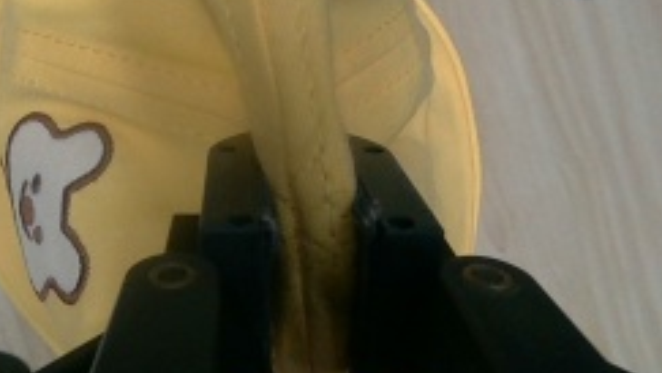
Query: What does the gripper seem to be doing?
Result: It seems to be gripping a fold of soft fabric, perhaps to pick it up or move it.
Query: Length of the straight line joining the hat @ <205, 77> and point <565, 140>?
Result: 25.8 centimeters
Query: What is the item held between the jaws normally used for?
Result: It is normally worn on the head, often to give shade from the sun.
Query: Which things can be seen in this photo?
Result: A yellow fabric hat with a white cartoon animal patch, black gripper jaws and a pale surface with a wood-like grain.
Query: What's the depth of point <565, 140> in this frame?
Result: 32.8 centimeters
